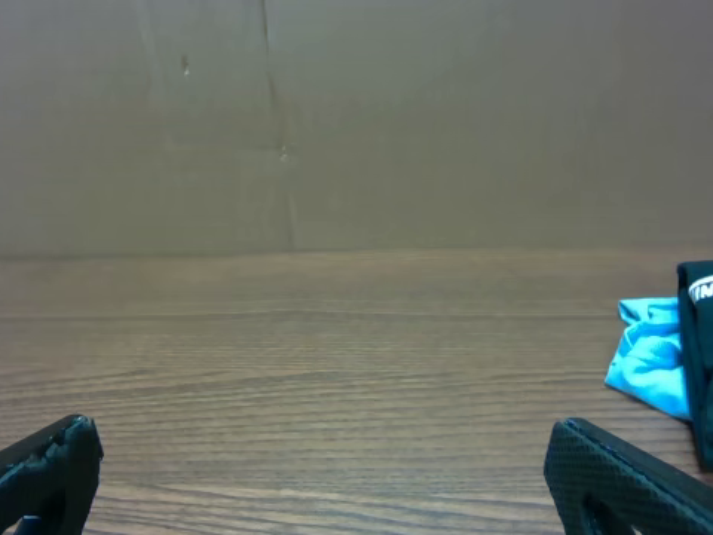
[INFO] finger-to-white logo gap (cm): 38
